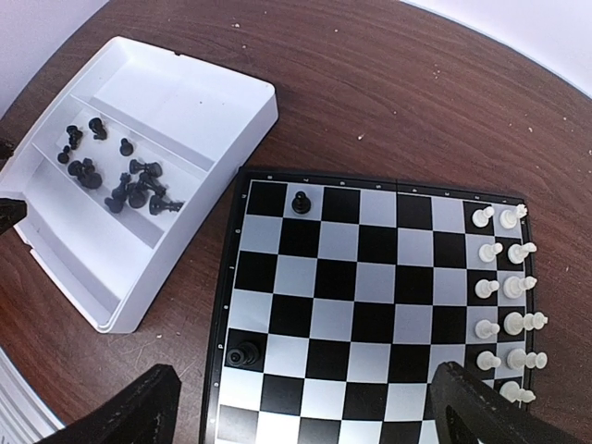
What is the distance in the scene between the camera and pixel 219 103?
32.2 centimetres

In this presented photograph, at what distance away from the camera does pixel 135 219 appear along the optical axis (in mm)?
279

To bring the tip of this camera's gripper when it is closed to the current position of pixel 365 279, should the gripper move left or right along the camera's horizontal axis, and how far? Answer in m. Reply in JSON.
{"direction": "right", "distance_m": 0.049}

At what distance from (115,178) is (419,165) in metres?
0.316

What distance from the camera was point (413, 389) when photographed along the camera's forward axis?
0.682 feet

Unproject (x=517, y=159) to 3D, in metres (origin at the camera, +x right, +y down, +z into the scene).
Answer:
(0.244, -0.068, 0.290)

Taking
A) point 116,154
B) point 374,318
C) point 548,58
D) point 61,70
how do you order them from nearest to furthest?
point 374,318
point 116,154
point 548,58
point 61,70

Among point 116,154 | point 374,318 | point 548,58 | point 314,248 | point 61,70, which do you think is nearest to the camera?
point 374,318

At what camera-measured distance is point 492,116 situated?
1.019ft

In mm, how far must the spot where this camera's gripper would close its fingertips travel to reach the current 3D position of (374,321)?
148

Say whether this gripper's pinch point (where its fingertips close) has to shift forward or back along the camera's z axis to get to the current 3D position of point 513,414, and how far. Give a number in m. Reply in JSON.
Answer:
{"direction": "back", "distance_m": 0.037}

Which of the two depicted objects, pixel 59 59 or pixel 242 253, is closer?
pixel 242 253

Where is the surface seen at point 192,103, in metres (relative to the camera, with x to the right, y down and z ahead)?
(-0.122, -0.132, 0.325)

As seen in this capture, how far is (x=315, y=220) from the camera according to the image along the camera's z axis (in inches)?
10.16

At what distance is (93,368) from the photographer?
23.4 centimetres

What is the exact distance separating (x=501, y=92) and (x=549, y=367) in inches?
12.93

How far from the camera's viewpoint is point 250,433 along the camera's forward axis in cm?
20.2

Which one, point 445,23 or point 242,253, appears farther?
point 445,23

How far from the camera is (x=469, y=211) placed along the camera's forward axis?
0.256m

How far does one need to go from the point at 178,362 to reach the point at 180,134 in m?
0.226

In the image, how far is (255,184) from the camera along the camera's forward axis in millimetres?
272

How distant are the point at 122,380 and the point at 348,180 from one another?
0.276m

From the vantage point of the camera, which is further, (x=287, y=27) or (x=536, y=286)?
(x=287, y=27)

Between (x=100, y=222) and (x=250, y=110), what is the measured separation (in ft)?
0.647

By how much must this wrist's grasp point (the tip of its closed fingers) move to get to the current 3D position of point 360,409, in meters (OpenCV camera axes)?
(0.044, 0.089, 0.113)

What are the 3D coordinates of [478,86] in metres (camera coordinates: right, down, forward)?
(0.224, -0.168, 0.327)

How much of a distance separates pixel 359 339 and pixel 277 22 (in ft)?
1.313
